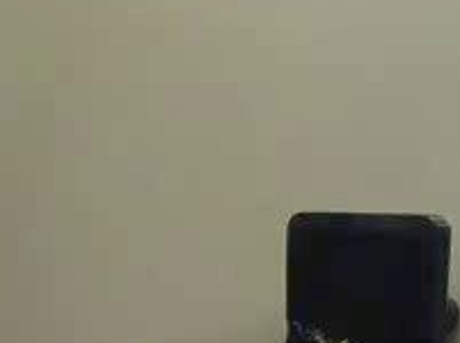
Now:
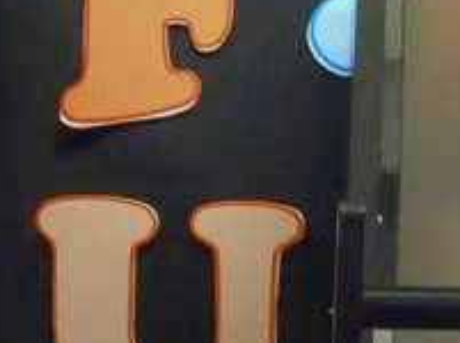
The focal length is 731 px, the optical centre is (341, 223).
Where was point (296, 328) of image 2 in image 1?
hidden
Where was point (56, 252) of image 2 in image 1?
out of view
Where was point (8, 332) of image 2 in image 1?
out of view
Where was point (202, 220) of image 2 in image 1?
out of view
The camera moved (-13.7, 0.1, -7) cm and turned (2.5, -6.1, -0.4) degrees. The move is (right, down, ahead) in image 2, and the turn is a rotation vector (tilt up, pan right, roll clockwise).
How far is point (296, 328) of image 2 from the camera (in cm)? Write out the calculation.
Same point in image 1: hidden, so can't triangulate
Depth by eye ~ 78.2 cm
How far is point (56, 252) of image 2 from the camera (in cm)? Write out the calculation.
Same point in image 1: out of view, so can't triangulate
Depth by eye ~ 79.9 cm
